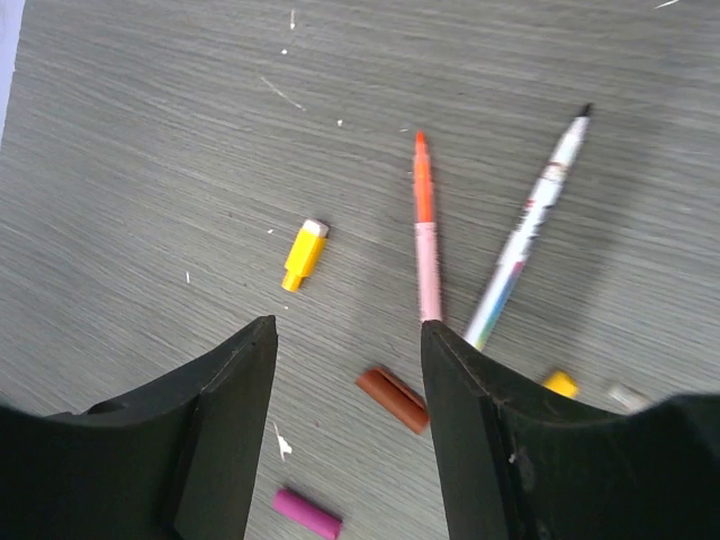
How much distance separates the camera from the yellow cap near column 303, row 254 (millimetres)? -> Roughly 238 mm
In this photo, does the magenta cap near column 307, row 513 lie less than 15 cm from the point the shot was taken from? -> No
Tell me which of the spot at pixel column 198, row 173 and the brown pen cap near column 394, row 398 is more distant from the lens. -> The spot at pixel column 198, row 173
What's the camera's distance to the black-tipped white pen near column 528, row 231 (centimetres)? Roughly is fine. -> Roughly 20 cm
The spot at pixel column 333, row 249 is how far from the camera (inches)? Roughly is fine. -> Roughly 10 in
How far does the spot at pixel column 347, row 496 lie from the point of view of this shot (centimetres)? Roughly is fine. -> Roughly 25 cm
